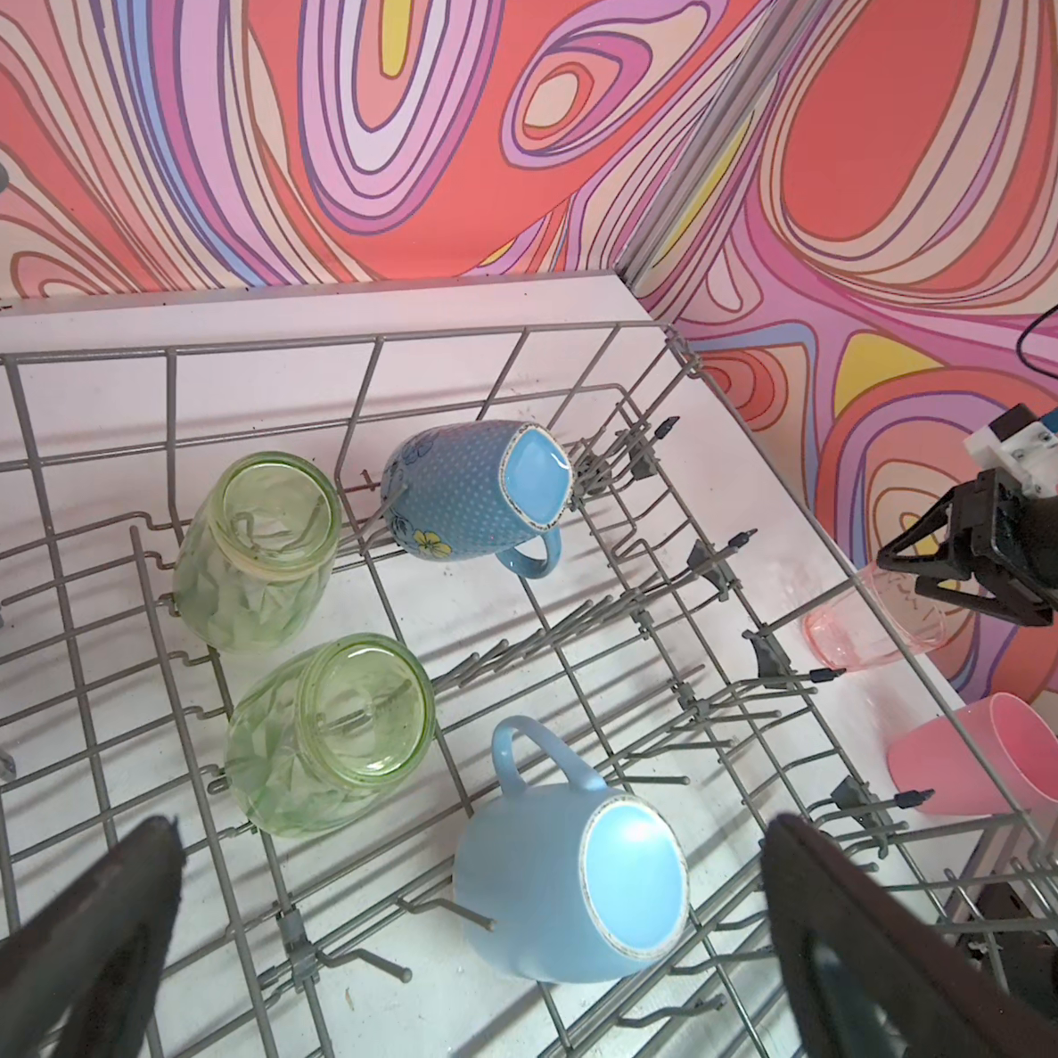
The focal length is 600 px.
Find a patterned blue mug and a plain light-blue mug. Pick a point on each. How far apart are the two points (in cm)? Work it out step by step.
Patterned blue mug: at (474, 480), depth ≈ 31.6 cm
Plain light-blue mug: at (569, 863), depth ≈ 25.2 cm
Gap in the image plane ≈ 15.9 cm
Depth gap = 31.6 − 25.2 = 6.4 cm
Distance = √(gap in the image plane² + depth gap²) = √(15.9² + 6.4²) = 17.1 cm
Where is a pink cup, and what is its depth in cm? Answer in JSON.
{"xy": [931, 758], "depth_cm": 50.9}
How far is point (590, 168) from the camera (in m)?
0.72
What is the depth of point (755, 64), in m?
0.70
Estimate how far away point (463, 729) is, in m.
0.41
